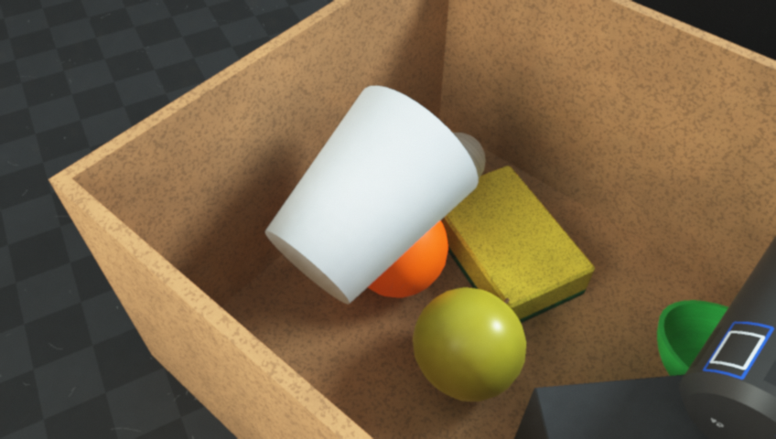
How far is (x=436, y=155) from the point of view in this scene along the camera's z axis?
34.7 centimetres

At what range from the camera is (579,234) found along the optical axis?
49.1 cm

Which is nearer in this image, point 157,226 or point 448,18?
point 157,226

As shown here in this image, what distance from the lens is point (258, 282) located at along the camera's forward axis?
465 millimetres

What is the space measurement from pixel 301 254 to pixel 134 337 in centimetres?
17.2

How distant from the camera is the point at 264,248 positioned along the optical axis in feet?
1.50

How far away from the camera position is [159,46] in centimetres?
63.8

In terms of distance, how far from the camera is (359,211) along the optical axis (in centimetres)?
33.9

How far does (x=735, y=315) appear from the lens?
0.29 m

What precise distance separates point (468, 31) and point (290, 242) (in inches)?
9.12

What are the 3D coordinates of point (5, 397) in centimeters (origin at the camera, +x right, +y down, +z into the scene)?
(-23.8, 11.1, 41.5)

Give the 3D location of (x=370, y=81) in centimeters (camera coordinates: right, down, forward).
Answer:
(-1.2, -9.3, 45.0)

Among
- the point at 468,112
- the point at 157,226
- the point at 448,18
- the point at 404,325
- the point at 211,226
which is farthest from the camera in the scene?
the point at 468,112

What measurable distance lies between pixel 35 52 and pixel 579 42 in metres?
0.50

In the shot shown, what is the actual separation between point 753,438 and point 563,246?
0.19 meters

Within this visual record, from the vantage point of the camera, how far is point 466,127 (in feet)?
1.79

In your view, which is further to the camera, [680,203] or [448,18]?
[448,18]
